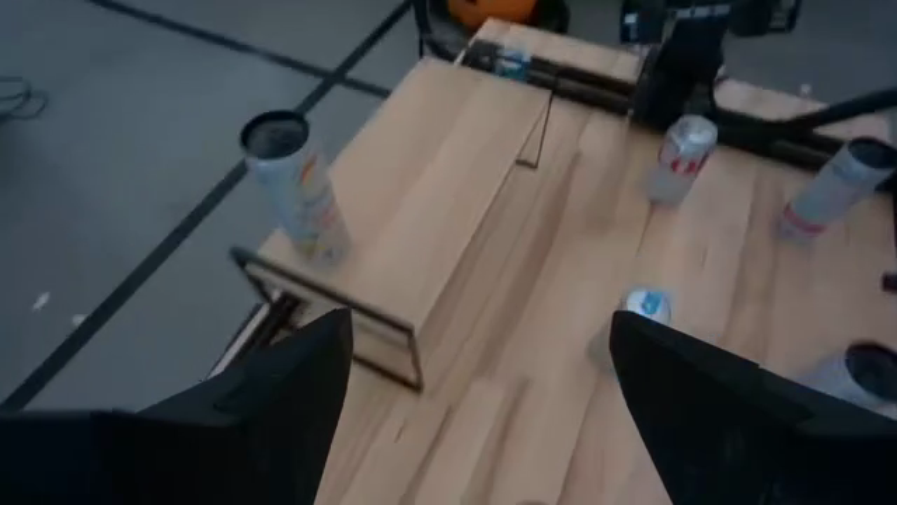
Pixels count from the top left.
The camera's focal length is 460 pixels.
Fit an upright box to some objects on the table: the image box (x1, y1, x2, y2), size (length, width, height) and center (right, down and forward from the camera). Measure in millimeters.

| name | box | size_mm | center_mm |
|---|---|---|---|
| silver soda can | [241, 111, 349, 268] | [58, 55, 301] | [-129, -6, 478] |

